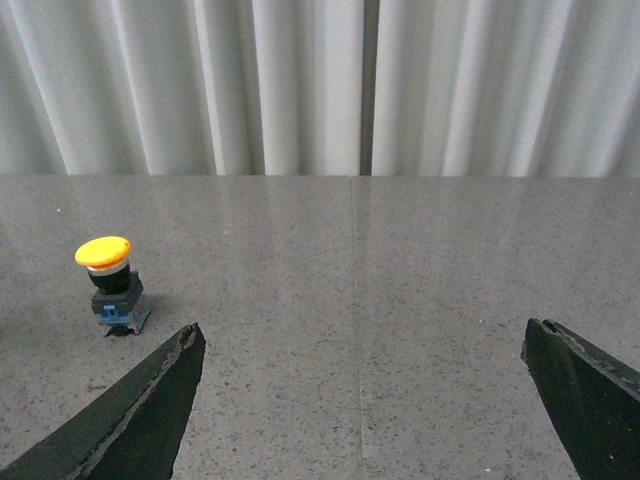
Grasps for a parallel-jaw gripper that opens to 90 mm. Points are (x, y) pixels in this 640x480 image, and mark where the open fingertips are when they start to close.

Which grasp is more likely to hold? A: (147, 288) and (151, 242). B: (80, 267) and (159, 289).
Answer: B

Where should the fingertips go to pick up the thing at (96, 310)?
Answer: [[70, 293], [152, 269]]

